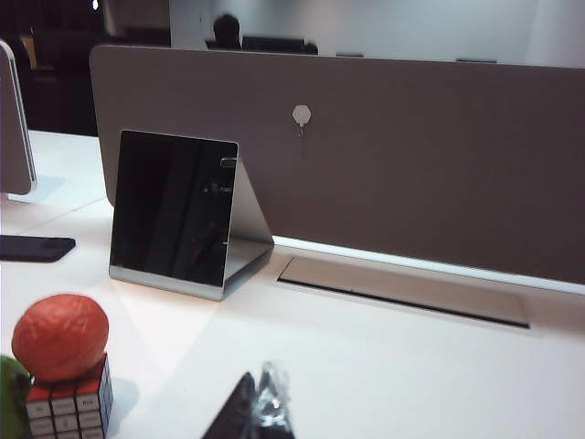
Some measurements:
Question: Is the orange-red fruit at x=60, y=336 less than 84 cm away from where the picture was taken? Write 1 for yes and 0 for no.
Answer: 1

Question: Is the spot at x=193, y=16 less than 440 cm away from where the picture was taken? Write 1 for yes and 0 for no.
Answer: 1

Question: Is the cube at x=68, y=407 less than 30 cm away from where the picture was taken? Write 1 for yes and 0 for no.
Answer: 0

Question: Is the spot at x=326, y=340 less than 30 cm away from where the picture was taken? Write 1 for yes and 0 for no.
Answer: 0

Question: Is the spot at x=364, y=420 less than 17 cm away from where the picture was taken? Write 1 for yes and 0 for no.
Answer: 0

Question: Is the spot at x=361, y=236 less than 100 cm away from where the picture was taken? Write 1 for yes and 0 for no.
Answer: 1

